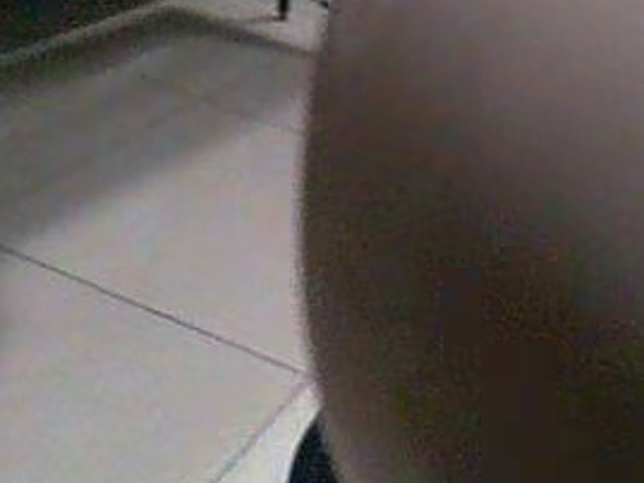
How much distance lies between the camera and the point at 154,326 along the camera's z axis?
1134mm

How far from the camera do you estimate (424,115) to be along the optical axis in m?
0.072

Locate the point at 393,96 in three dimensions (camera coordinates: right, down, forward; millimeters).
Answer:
(5, -11, 75)

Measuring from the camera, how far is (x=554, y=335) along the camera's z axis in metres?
0.055

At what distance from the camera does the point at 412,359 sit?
0.220ft

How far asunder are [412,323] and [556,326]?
0.014 metres

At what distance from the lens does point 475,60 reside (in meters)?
0.070

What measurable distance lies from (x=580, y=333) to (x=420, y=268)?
0.016 m

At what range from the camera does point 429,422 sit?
0.067 meters

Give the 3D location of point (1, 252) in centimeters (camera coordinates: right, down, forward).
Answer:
(-36.7, 0.9, 121.8)

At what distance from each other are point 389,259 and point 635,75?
2.4cm

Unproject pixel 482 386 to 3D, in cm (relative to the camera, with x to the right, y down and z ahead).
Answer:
(1.0, 0.9, 6.2)

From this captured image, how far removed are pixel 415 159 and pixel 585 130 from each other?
20mm

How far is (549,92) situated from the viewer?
6.1 centimetres

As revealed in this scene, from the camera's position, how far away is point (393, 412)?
0.070 meters

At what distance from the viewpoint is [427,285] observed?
2.63 inches

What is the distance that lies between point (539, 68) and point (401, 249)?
0.054ft
